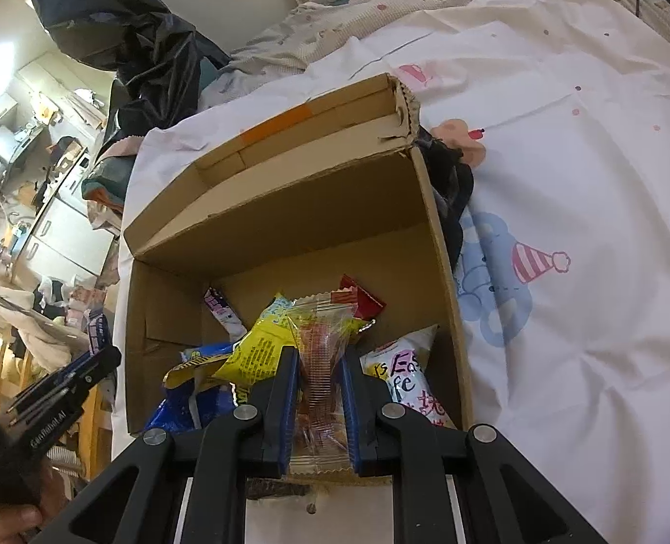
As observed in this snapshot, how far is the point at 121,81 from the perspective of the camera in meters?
0.589

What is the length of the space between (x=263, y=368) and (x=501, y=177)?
269mm

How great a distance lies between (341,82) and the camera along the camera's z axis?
0.525m

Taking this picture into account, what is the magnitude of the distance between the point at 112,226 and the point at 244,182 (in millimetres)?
926

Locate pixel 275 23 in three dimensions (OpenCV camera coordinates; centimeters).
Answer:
(-25.6, -117.3, 102.6)

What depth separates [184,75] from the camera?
57.7cm

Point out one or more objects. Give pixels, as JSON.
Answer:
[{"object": "clear cellophane snack packet", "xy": [321, 369]}, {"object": "red wrapper", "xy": [360, 296]}]

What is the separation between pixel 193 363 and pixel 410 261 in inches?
7.47

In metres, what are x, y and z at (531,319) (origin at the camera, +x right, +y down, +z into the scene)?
(0.149, 0.034, 0.188)

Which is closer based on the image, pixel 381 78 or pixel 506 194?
pixel 506 194

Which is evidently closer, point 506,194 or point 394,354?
point 394,354

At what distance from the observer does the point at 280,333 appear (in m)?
0.190

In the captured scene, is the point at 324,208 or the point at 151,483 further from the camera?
the point at 324,208

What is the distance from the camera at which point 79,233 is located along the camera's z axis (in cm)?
189.9

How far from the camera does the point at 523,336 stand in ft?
0.615

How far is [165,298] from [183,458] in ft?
0.879

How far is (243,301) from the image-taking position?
1.011ft

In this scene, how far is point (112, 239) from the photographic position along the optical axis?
7.472 ft
